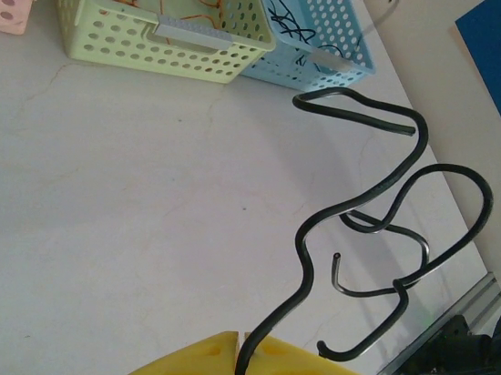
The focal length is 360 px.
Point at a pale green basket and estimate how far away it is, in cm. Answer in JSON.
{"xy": [110, 32], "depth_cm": 30.9}
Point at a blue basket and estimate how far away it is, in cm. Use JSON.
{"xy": [321, 52], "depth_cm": 43.9}
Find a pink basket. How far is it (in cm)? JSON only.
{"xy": [5, 15], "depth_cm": 28.5}
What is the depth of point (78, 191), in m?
0.30
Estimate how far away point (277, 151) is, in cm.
46.0
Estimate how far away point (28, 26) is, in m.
0.32
